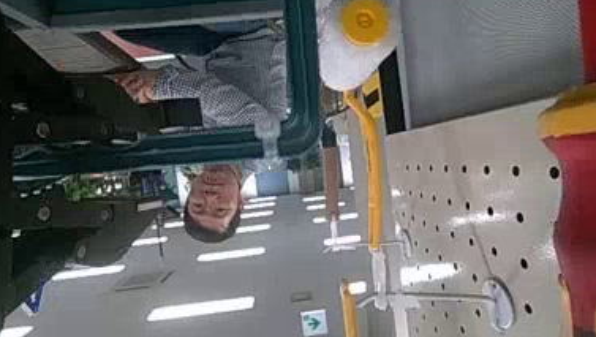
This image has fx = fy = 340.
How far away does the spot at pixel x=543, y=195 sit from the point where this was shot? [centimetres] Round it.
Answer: 19 centimetres
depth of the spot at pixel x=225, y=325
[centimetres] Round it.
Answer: 317 centimetres
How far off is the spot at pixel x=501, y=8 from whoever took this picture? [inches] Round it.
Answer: 10 inches
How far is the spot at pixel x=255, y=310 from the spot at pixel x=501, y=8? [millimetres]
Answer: 3431 millimetres
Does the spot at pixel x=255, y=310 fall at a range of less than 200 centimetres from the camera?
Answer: No
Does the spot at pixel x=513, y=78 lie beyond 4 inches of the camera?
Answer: Yes
